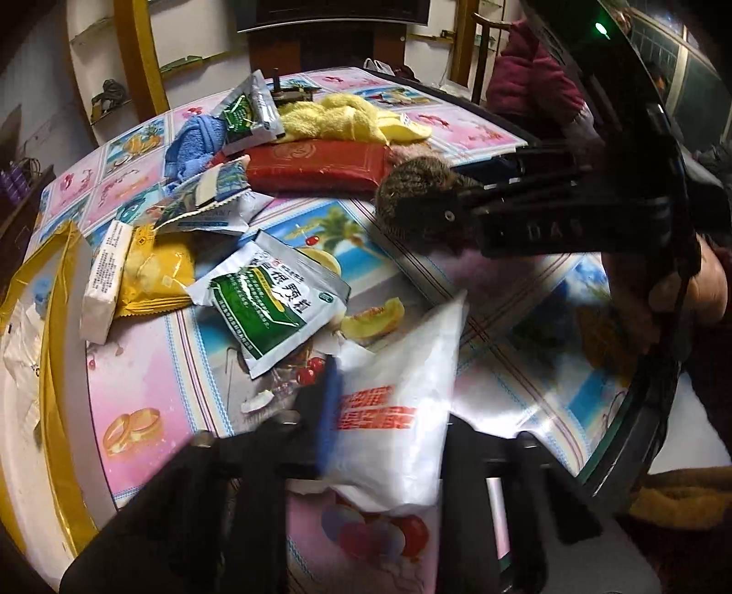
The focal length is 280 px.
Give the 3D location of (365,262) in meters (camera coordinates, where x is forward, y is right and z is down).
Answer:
(0.169, 0.002, -0.022)

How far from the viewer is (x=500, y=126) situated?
1.083ft

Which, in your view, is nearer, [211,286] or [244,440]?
[244,440]

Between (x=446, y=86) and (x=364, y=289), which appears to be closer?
(x=364, y=289)

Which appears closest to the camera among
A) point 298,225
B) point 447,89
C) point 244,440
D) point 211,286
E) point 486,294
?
point 244,440

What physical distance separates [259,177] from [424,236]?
5.23 inches

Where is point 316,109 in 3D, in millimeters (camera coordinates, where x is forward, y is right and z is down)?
(216, -43, -175)

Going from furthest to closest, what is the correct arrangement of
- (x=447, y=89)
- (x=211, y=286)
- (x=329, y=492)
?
(x=447, y=89) > (x=211, y=286) > (x=329, y=492)

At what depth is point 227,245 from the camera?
0.585ft

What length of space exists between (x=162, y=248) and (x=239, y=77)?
1.565m

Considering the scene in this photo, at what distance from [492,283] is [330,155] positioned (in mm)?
156

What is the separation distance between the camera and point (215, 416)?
115 mm

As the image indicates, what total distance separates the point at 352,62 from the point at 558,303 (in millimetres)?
1882

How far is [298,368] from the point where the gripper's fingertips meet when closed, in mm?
31

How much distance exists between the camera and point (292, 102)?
213 mm

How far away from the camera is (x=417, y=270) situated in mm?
166

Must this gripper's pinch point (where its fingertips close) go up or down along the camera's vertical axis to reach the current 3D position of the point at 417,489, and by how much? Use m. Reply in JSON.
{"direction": "down", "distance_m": 0.020}

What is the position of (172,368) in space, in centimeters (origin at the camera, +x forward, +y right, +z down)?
(12.7, -10.5, 3.8)

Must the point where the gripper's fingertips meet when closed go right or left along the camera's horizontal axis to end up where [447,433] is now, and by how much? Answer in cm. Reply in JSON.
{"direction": "right", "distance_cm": 2.7}

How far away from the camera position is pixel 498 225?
90 millimetres

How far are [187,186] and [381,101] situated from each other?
0.337m

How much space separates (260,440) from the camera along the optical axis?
0.071 metres

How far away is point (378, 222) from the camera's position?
191mm

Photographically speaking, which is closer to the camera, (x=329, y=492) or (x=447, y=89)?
(x=329, y=492)

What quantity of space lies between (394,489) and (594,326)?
0.536 feet

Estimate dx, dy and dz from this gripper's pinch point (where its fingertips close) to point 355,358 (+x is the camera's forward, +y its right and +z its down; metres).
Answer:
(-0.004, -0.003, -0.007)

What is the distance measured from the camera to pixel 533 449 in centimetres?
6.5
